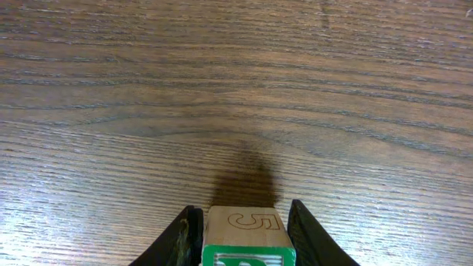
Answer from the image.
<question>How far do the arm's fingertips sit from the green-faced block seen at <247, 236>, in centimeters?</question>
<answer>Straight-line range from the fingertips to the green-faced block seen at <247, 236>: 1.6 cm.</answer>
